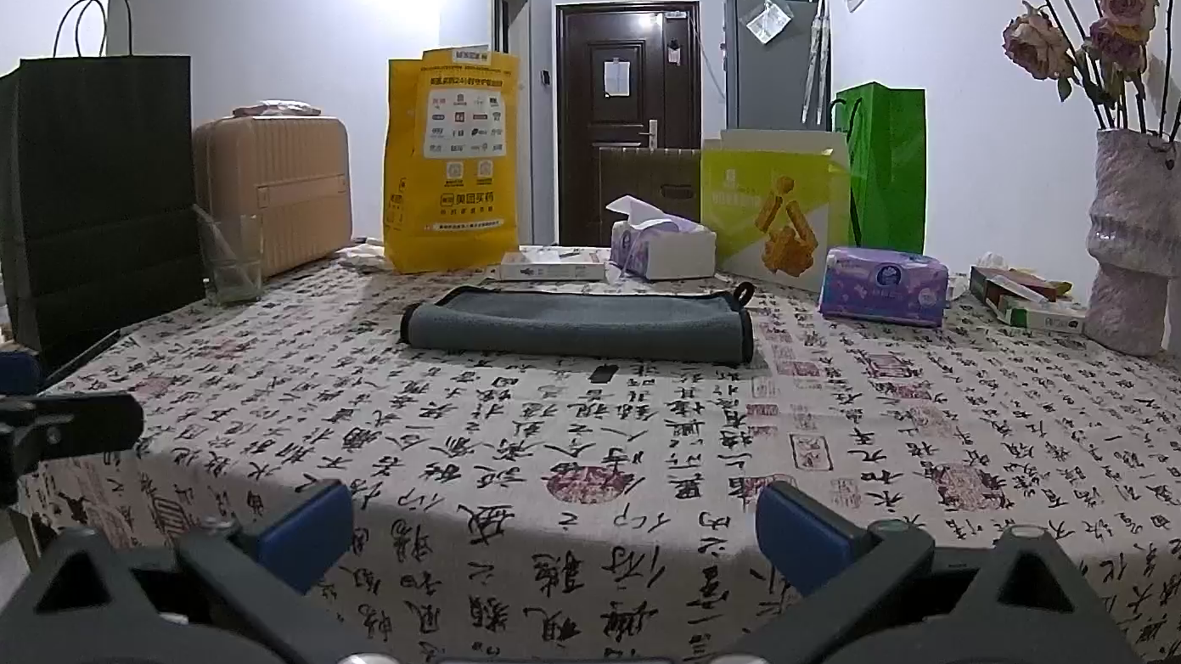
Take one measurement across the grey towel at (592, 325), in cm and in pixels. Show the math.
Real size ≈ 28.8 cm
Edge pixels: (401, 328), (750, 323)
Apparent size = sqrt((750 - 401)^2 + (328 - 323)^2) = 349 px
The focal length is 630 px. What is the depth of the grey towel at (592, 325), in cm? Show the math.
Distance from the camera = focal length * real size / apparent size = 630 * 28.8 / 349 = 52.0 cm
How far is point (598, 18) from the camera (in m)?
4.761
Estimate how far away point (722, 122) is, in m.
4.750
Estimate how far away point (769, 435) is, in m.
0.363
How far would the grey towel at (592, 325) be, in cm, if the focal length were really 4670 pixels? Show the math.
Distance from the camera = focal length * real size / apparent size = 4670 * 28.8 / 349 = 385.4 cm
